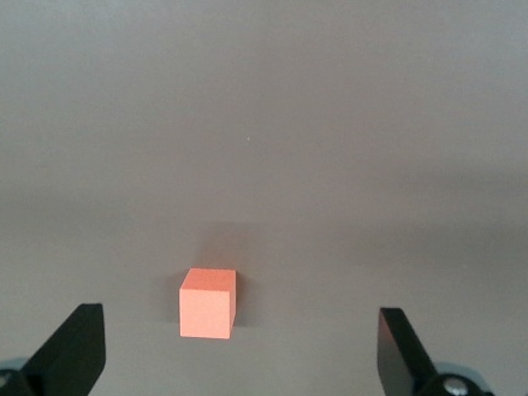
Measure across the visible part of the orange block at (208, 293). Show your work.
Real size ≈ 8.3 cm
Endpoints: (208, 269), (208, 338)
Size in the image = 338 − 269 = 69 px
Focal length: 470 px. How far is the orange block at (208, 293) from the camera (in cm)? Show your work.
Distance = focal length × real size ÷ size in the image = 470 × 8.3 ÷ 69 = 56.5 cm
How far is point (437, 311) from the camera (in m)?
0.604
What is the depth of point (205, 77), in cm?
55.3
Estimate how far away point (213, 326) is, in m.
0.558
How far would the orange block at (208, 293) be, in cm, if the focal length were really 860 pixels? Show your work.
Distance = focal length × real size ÷ size in the image = 860 × 8.3 ÷ 69 = 103.4 cm
